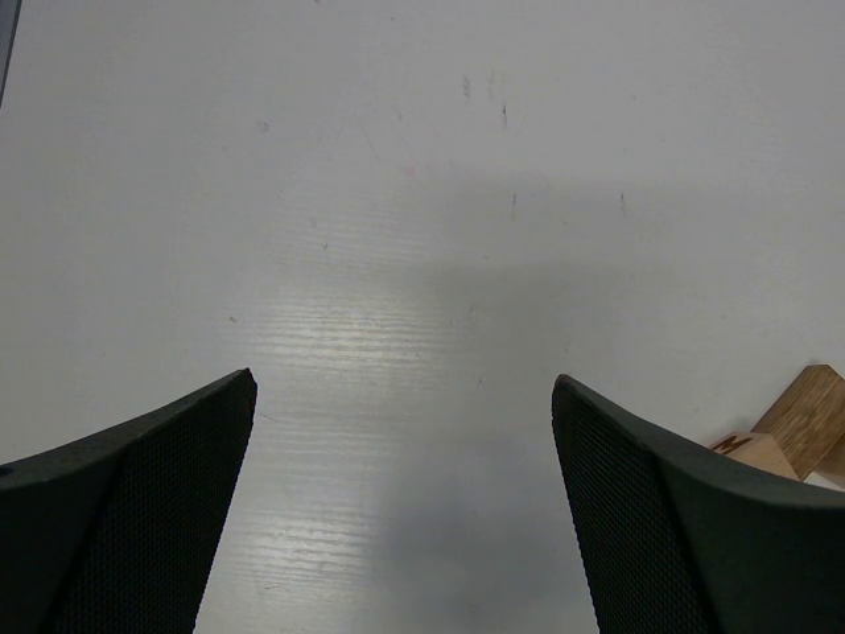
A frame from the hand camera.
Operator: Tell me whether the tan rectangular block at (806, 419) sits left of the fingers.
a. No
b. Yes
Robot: a
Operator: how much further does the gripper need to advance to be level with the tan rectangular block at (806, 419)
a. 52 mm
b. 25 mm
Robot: a
